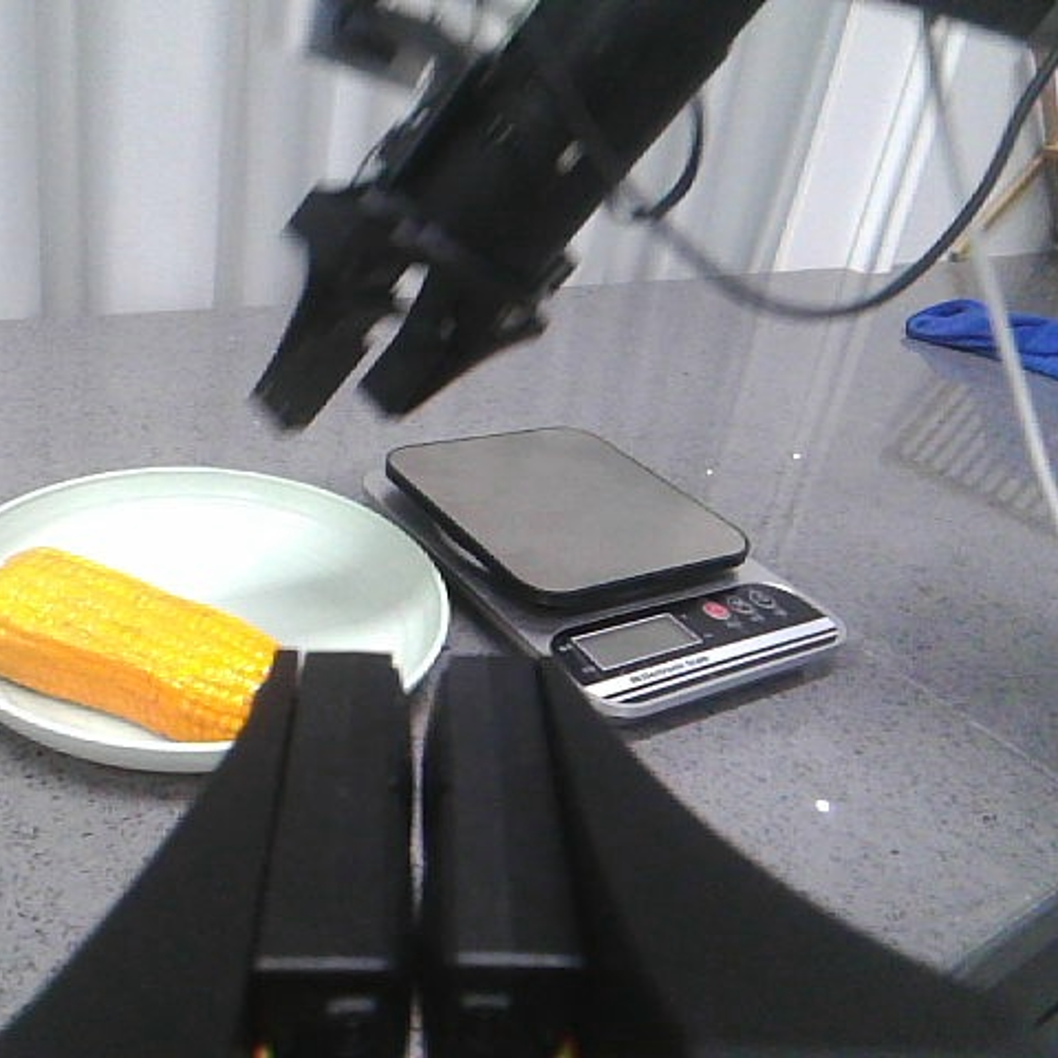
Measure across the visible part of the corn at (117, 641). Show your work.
Real size ≈ 4.6 cm
Endpoints: (92, 707), (140, 581)
Size in pixels = √((140 − 92)² + (707 − 581)²) = 135 px
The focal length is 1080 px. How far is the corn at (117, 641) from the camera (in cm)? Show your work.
Depth = focal length × real size ÷ size in pixels = 1080 × 4.6 ÷ 135 = 36.8 cm
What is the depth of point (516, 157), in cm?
34.3
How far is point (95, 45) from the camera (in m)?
0.680
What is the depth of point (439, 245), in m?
0.352
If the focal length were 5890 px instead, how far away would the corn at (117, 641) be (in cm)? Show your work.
Depth = focal length × real size ÷ size in pixels = 5890 × 4.6 ÷ 135 = 200.7 cm
